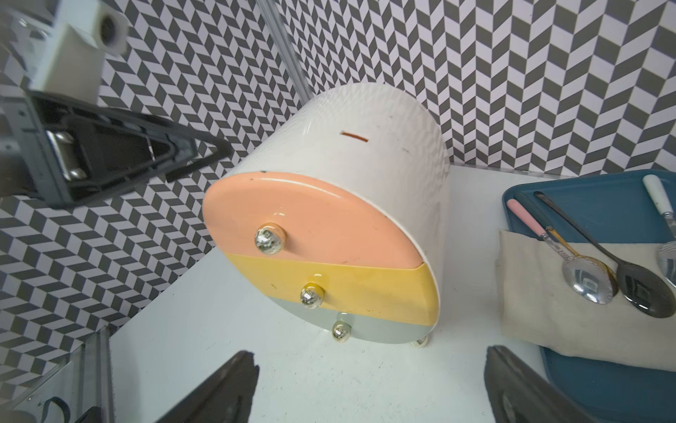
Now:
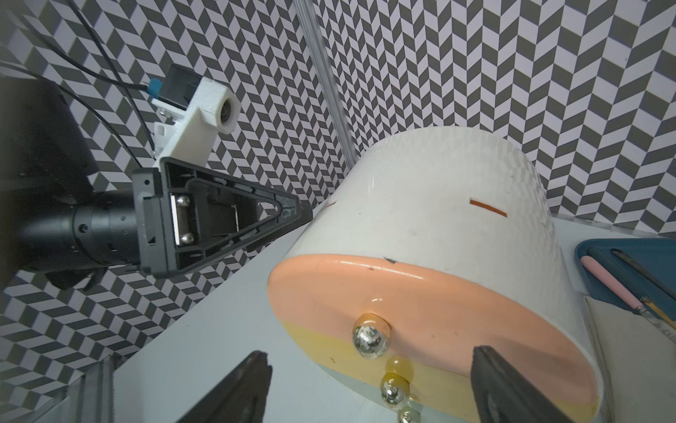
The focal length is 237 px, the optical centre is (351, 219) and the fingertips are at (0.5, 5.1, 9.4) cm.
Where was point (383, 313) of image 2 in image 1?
[280, 222]
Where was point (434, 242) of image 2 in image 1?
[298, 157]
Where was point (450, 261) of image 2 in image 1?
[303, 167]
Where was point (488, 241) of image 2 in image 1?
[341, 157]
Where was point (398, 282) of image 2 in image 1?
[270, 188]
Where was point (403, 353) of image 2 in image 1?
[305, 257]
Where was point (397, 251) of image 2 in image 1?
[268, 163]
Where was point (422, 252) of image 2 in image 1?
[288, 164]
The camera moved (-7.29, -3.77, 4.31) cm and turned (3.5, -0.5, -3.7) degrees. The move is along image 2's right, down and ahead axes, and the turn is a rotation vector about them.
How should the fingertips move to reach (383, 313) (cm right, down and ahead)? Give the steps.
In image 1: (280, 222)
Lens distortion: small
Without the rotation = (280, 222) rotated by (-3.5, 0.5, 3.7) degrees = (282, 232)
Parallax in x = 282 − 383 = -101 px
Pixels from centre = 282 − 351 = -69 px
Depth = (focal length × move right − pixels from centre × move ahead) / parallax = (237 × (-7.29) − (-69) × 4.31) / (-101) = (-1727.73 − (-297.39)) / (-101) = -1430.34 / (-101) = 14.2 cm
Right of the camera ≈ 1.9 cm
Down from the camera ≈ 5.2 cm
Offset = (right, down, depth) − fingertips = (1.9, 5.2, 14.2) − (0.5, 5.1, 9.4) = (1.4, 0.1, 4.8) cm
Between the fingers? no
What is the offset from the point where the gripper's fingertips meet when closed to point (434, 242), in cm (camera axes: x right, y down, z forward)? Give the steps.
In image 1: (298, 157)
Lens distortion: small
Without the rotation = (298, 157) rotated by (-3.5, 0.5, 3.7) degrees = (304, 169)
Parallax in x = 304 − 434 = -130 px
Pixels from centre = 304 − 351 = -47 px
Depth = (focal length × move right − pixels from centre × move ahead) / parallax = (237 × (-7.29) − (-47) × 4.31) / (-130) = (-1727.73 − (-202.57)) / (-130) = -1525.16 / (-130) = 11.7 cm
Right of the camera = (x − centre x) × depth / focal length = (434 − 351) × 11.7 / 237 = 4.1 cm
Down from the camera = (y − centre y) × depth / focal length = (242 − 219) × 11.7 / 237 = 1.1 cm
Offset = (right, down, depth) − fingertips = (4.1, 1.1, 11.7) − (0.5, 5.1, 9.4) = (3.6, -4.0, 2.3) cm
Between the fingers? no
